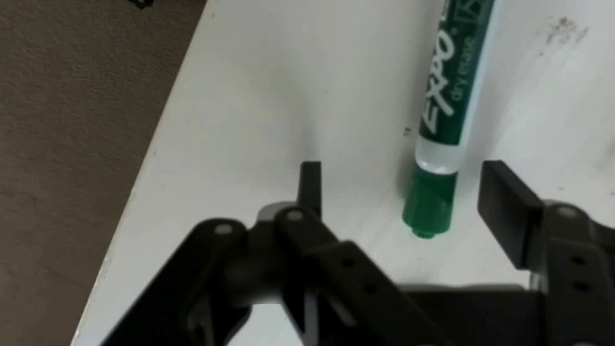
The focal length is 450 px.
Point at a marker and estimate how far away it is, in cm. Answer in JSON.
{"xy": [460, 57], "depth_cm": 14.1}
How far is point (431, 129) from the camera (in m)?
0.153
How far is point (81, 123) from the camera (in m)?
1.282
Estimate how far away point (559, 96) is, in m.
0.165
